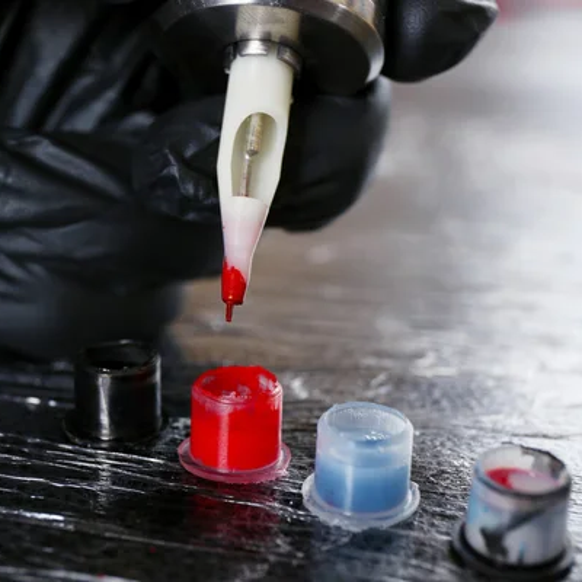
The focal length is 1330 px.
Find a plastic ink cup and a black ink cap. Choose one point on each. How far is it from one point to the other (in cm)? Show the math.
Plastic ink cup: at (517, 515), depth ≈ 14.6 cm
Black ink cap: at (117, 393), depth ≈ 17.3 cm
Gap across the image ≈ 4.7 cm
Depth gap = 17.3 - 14.6 = 2.7 cm
Straight-line distance = √(gap across the image² + depth gap²) = √(4.7² + 2.7²) = 5.4 cm
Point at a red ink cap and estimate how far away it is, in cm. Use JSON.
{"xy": [236, 427], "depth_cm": 16.4}
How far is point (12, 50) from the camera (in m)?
0.207
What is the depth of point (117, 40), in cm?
20.3
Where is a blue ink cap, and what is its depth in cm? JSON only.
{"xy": [363, 467], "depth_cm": 15.5}
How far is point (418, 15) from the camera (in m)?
0.172
